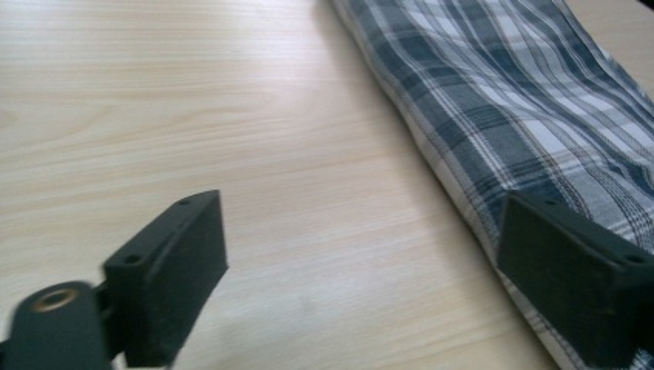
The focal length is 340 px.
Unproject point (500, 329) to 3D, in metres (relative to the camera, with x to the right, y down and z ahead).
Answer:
(0.082, 0.068, 0.157)

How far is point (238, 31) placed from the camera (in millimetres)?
252

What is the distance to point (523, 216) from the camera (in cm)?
8.4

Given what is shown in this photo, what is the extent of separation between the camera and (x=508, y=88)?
0.243 m

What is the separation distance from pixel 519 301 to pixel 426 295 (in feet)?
0.149

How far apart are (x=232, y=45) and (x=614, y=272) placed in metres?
0.247

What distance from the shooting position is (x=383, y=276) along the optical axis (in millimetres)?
159

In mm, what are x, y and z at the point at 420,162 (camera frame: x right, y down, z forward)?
(58, -14, 209)

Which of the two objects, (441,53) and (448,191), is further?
(441,53)

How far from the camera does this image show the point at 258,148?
7.43 inches

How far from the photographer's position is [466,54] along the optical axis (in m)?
0.254

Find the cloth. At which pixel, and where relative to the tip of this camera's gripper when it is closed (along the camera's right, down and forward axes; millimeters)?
(523, 122), offset (106, -44, 83)

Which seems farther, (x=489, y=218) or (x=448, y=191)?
(x=448, y=191)

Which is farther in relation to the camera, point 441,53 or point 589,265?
point 441,53

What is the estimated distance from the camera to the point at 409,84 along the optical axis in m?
0.215

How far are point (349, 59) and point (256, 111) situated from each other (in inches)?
3.75

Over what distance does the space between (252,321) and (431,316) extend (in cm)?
8.0

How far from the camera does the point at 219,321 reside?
137 mm
